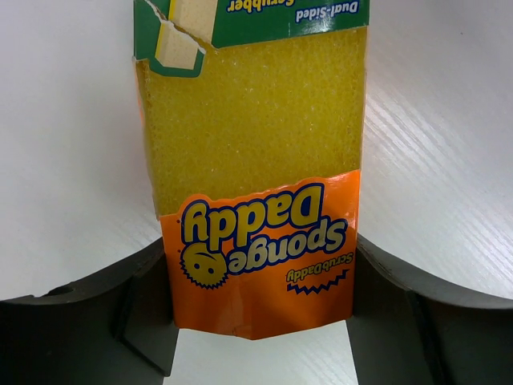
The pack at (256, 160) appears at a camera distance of 95 millimetres.
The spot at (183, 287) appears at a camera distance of 104 millimetres.
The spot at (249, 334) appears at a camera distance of 105 millimetres.
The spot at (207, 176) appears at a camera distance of 95 millimetres.
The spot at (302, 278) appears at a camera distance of 104 millimetres.
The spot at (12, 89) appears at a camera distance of 138 millimetres.
